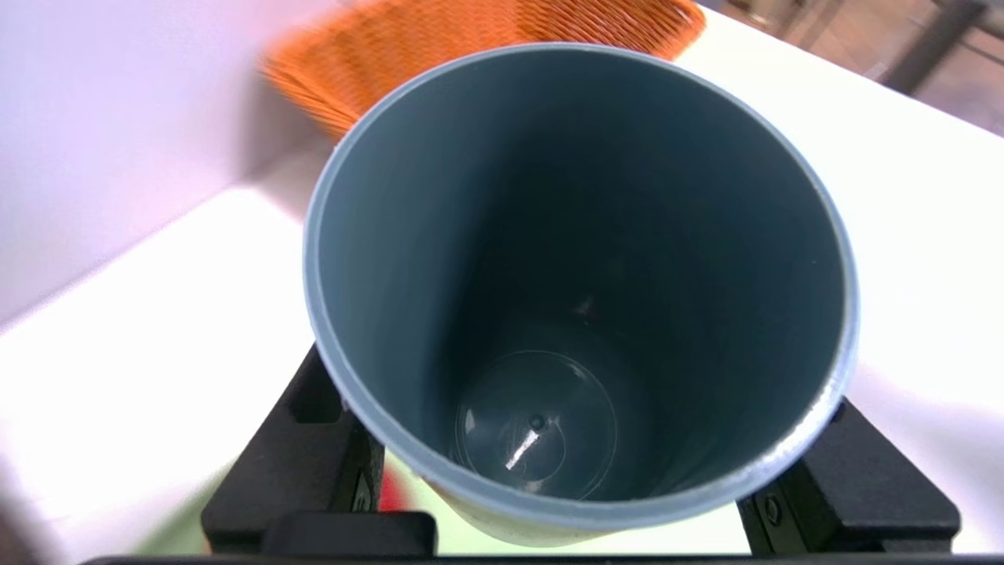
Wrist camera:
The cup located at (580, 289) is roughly 8 centimetres across.
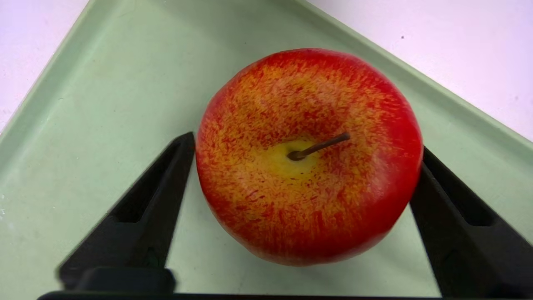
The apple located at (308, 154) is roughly 7 centimetres across.
